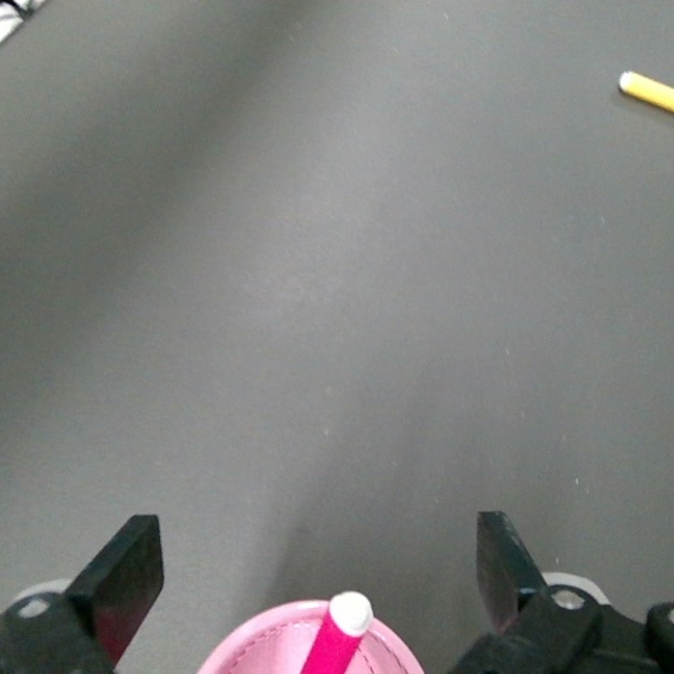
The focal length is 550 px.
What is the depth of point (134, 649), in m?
0.264
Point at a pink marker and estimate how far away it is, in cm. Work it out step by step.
Position in the image: (339, 641)
Edges: (321, 629), (358, 645)
Size in pixels = √((358 − 321)² + (645 − 629)²) = 40 px
True size ≈ 1.4 cm
Distance from the camera = focal length × true size ÷ size in pixels = 550 × 1.4 ÷ 40 = 19.2 cm
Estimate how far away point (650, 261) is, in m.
0.423
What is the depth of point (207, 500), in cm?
30.0
